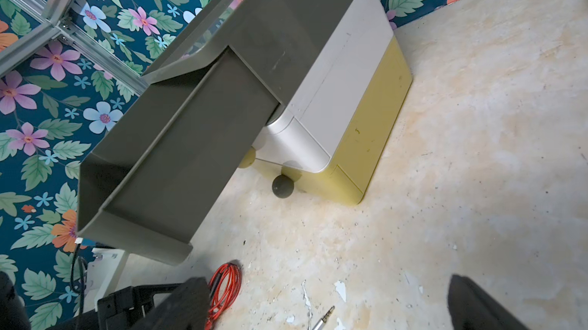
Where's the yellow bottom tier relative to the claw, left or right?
right
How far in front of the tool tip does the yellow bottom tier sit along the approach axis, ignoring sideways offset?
16.2 cm
